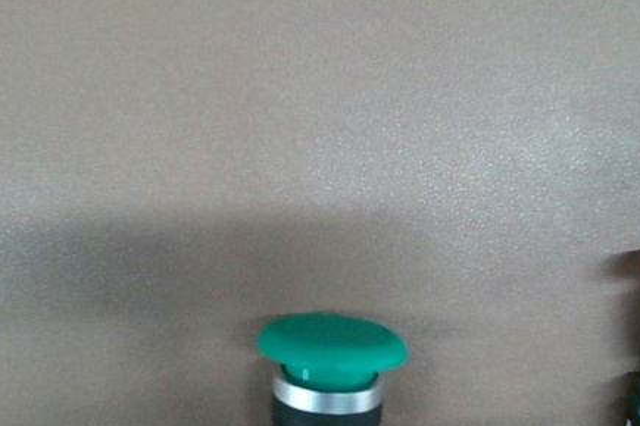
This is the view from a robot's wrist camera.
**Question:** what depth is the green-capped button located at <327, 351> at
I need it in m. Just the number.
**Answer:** 0.138

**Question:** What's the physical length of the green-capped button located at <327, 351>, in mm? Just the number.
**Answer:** 36

